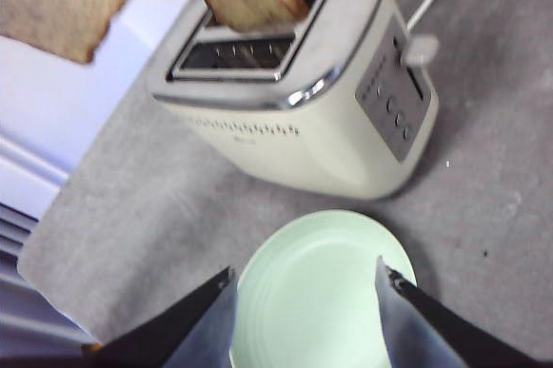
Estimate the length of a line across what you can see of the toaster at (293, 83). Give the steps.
Actual size: about 28.5 cm
Endpoints: (148, 83), (431, 83)
Size in pixels = 431 - 148 = 283 px
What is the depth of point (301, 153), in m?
0.386
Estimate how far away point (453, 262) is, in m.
0.382
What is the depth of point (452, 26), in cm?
51.6
